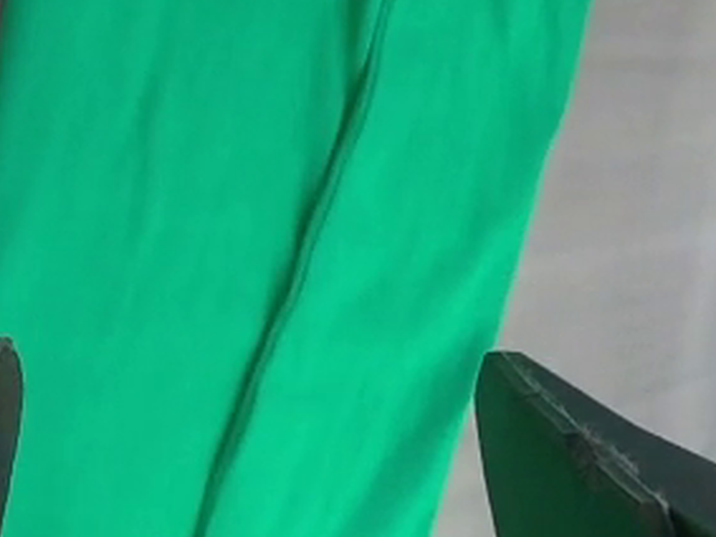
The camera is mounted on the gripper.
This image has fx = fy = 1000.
Query: The point at column 659, row 183 — depth?
Result: 44.0 cm
Query: Is the distance from the camera to the point at column 421, row 165 greater than the distance to the point at column 18, row 525?
Result: yes
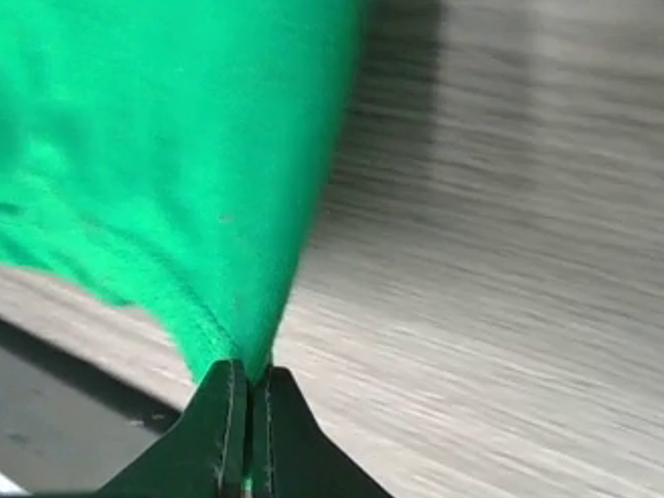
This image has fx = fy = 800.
Query: The point at column 335, row 217 — depth?
Result: 17.2 cm
Query: Is the distance from the camera to the point at column 324, row 383 greater than the distance to the point at column 351, row 59?
Result: yes
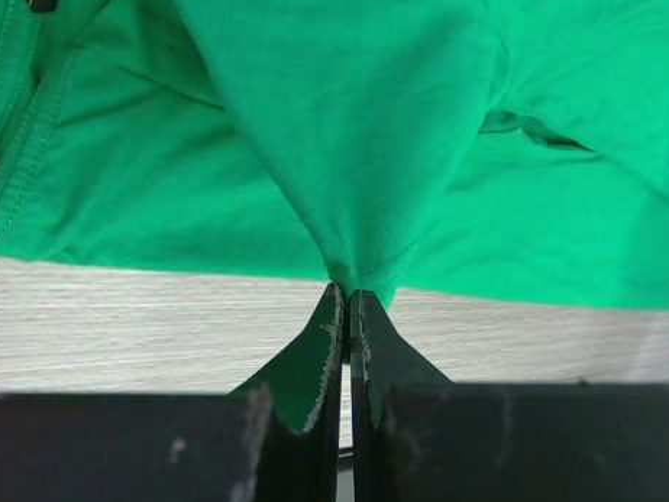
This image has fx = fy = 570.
Query: The point at column 540, row 495 — depth?
Result: 3.1 cm
Query: Is the distance from the camera to the point at column 623, row 125 greater than the distance to the point at column 51, row 109?
Result: yes
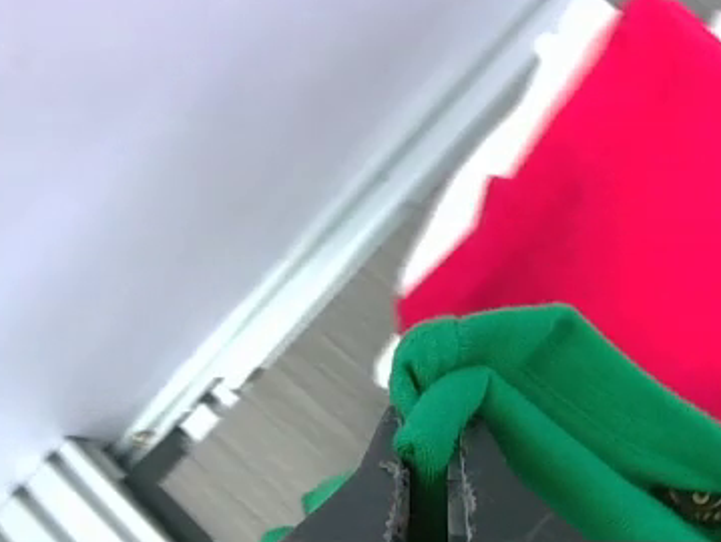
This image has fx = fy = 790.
Query: The point at column 645, row 155 — depth?
Result: 34.4 cm
Query: Is the distance from the camera to the point at column 657, row 145 greater than the distance to the point at column 366, row 368?
Result: no
